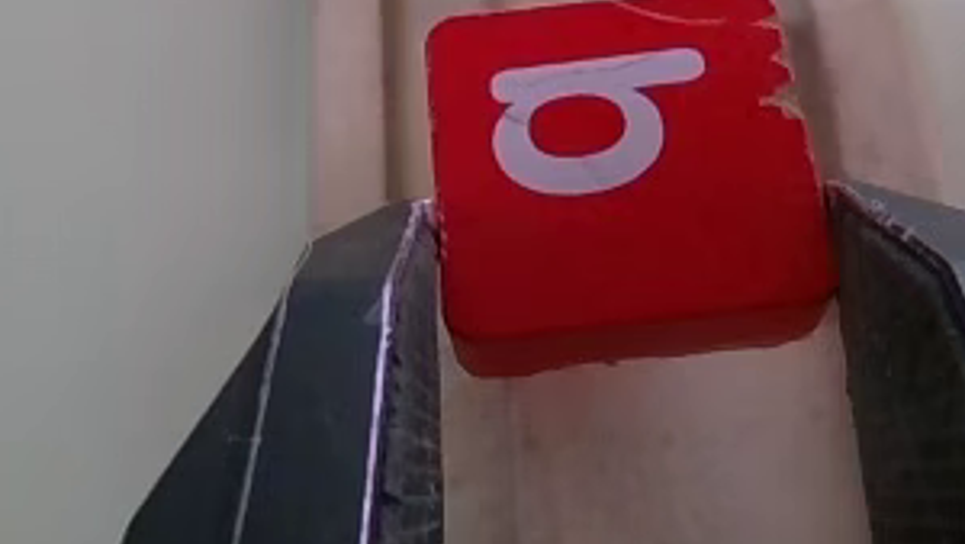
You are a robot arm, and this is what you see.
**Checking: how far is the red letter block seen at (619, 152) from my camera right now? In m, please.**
0.102 m.

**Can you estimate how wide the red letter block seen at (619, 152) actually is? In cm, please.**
3.0 cm.

